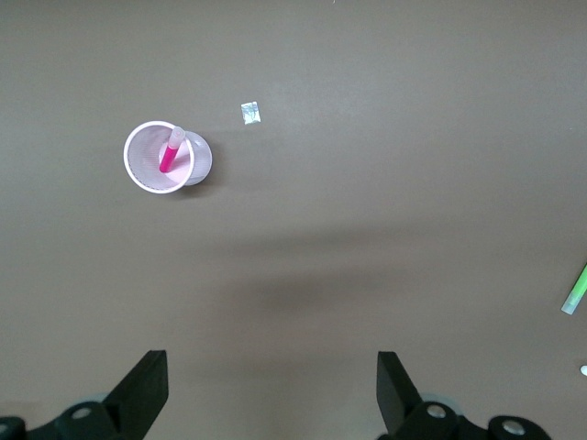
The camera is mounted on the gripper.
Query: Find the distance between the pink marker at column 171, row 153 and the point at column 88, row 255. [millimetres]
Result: 242 mm
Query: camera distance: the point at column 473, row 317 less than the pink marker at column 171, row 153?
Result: no
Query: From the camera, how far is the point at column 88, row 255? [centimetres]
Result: 56.7 cm
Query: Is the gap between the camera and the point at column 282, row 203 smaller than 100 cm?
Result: yes
